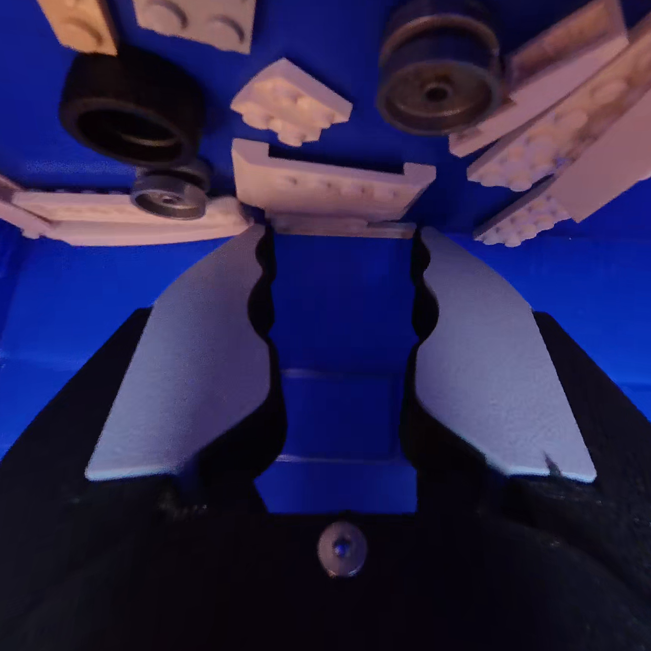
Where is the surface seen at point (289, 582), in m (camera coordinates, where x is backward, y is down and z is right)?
(-0.052, 0.028, -0.004)

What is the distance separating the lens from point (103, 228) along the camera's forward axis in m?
0.127

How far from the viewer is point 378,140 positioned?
0.083 metres

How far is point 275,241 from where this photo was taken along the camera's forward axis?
13.0 centimetres

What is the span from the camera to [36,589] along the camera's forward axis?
0.057 metres

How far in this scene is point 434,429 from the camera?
0.072 m

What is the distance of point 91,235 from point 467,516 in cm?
12.6

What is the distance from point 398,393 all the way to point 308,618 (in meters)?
0.082

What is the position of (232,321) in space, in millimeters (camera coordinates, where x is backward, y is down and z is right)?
(-91, -2, -20)

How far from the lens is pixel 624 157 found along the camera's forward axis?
69mm

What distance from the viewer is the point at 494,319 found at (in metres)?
0.090

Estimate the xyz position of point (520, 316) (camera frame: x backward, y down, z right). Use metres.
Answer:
(-0.090, -0.003, 0.042)

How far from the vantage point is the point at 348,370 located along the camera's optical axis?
129mm

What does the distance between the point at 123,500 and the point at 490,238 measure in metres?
0.113

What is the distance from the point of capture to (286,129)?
0.076 m

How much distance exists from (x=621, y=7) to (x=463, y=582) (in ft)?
0.246
